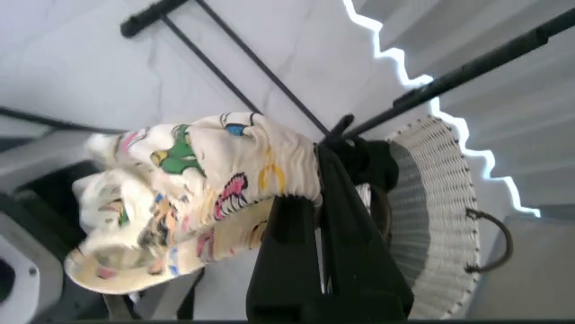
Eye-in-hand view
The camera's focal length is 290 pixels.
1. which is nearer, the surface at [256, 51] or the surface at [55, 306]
the surface at [55, 306]
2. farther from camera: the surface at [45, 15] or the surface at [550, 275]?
the surface at [550, 275]
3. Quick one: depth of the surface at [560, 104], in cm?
about 94.8cm
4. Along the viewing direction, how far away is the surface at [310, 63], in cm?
about 112.4cm
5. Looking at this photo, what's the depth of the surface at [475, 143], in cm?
about 128.7cm
